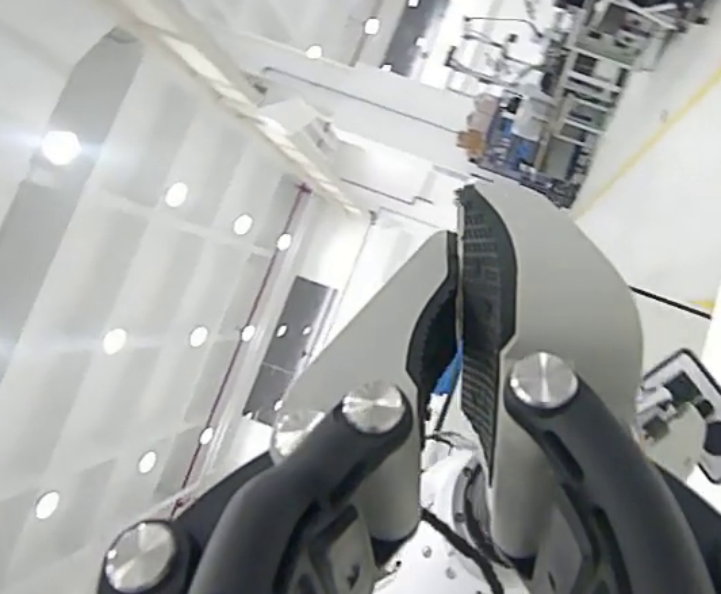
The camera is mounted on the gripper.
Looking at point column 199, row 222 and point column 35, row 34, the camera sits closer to point column 35, row 34.
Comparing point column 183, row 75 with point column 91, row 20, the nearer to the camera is point column 91, row 20.
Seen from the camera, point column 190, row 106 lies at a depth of 5.11 m.
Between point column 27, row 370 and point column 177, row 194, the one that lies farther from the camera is point column 177, row 194.
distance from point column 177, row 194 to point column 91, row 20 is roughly 1.84 m
